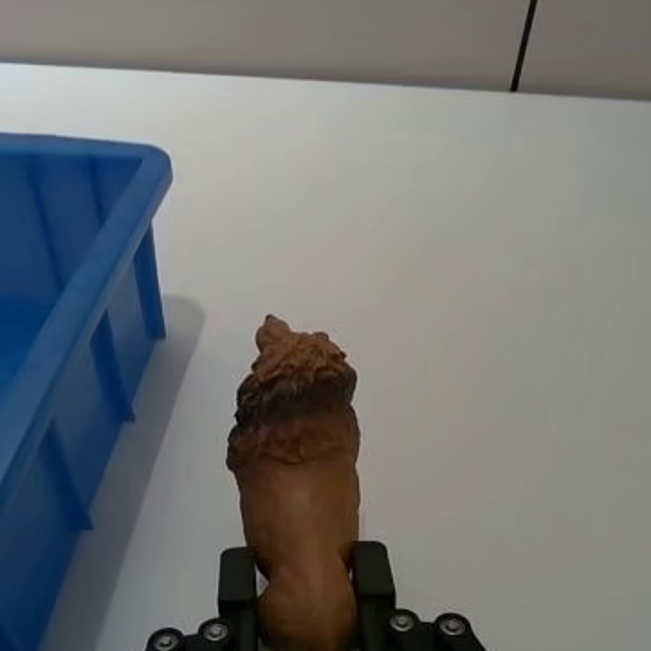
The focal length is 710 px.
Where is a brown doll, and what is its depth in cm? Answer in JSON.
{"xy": [293, 448], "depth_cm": 17.0}
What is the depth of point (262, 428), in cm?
17.3
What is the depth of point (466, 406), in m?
0.267
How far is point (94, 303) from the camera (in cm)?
19.4
